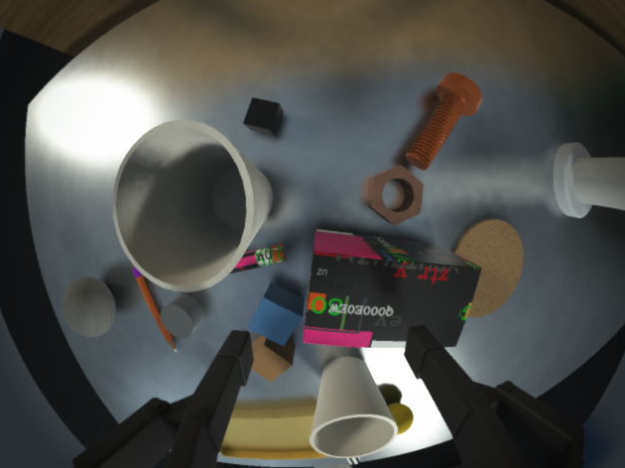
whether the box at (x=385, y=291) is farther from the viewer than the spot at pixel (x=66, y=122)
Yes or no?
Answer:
No.
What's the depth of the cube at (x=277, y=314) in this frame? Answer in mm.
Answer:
176
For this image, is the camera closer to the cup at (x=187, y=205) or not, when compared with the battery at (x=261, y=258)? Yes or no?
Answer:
Yes.
